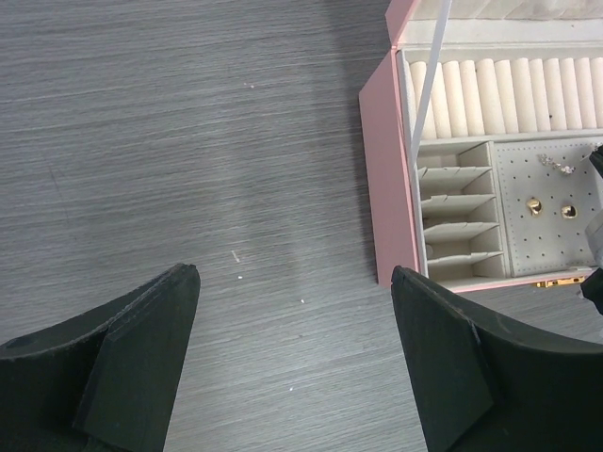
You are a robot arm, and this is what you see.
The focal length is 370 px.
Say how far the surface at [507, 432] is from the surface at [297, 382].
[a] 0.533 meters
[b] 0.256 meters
[b]

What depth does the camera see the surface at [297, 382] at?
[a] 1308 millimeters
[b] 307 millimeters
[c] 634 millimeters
[b]

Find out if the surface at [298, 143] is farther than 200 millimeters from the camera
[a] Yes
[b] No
[a]

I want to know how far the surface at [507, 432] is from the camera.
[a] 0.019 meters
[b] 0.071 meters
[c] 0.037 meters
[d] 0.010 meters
[b]

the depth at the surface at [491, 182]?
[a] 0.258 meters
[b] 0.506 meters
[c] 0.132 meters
[a]

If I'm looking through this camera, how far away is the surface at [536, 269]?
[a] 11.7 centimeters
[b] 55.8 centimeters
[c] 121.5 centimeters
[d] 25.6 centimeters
[d]

